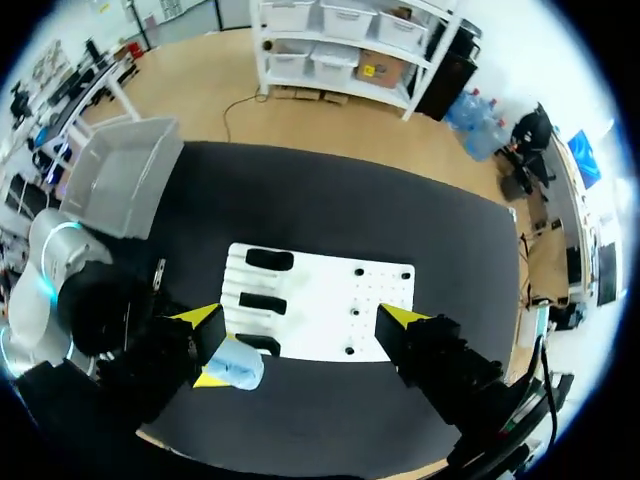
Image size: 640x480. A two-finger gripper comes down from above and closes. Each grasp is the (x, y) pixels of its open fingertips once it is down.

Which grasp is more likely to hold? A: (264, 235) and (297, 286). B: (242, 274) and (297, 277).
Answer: A

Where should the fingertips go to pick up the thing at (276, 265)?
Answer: [[267, 278], [273, 245]]

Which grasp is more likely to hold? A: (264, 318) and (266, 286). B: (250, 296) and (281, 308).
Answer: A

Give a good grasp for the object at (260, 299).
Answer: [[262, 316], [267, 287]]

